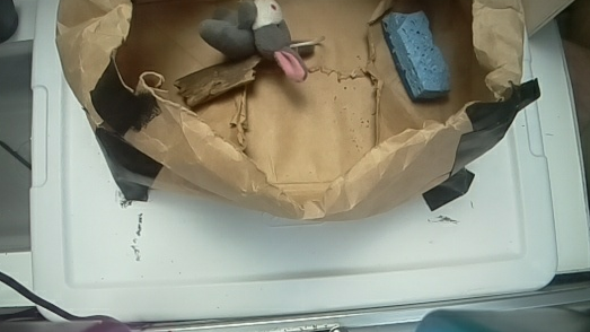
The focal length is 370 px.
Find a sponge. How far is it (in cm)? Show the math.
Pixel: (420, 62)
Edges: (399, 14), (435, 98)
Apparent span = sqrt((435 - 399)^2 + (98 - 14)^2) = 91 px
Physical span ≈ 6.6 cm
Distance from the camera = focal length * physical span / apparent span = 370 * 6.6 / 91 = 26.8 cm
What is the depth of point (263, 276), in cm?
27.9
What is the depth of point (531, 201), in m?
0.284
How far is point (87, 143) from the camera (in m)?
0.285
